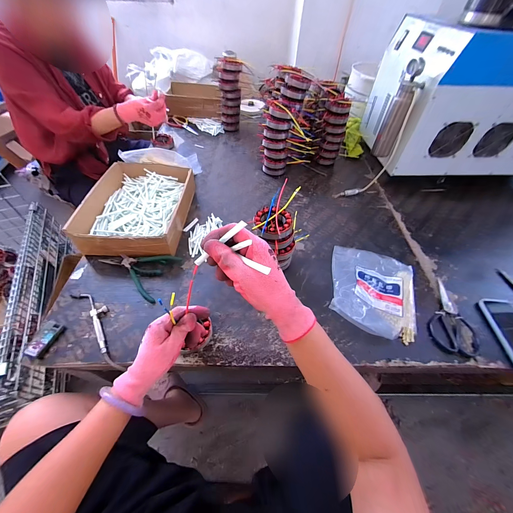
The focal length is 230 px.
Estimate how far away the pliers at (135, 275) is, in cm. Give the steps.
Edge pixels: (98, 260), (182, 260)
Physical span across the view ~ 20.9 cm
Span in the image = 182 - 98 = 84 px
Depth = focal length * physical span / span in the image = 230 * 20.9 / 84 = 57.2 cm
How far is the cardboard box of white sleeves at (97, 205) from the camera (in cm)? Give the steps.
Edge pixels: (66, 223), (186, 222)
Physical span across the view ~ 34.2 cm
Span in the image = sqrt((186 - 66)**2 + (223 - 222)**2) = 120 px
Depth = focal length * physical span / span in the image = 230 * 34.2 / 120 = 65.6 cm
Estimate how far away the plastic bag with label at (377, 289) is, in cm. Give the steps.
Edge pixels: (335, 246), (413, 342)
Physical span across the view ~ 30.0 cm
Span in the image = sqrt((413 - 335)**2 + (342 - 246)**2) = 124 px
Depth = focal length * physical span / span in the image = 230 * 30.0 / 124 = 55.6 cm
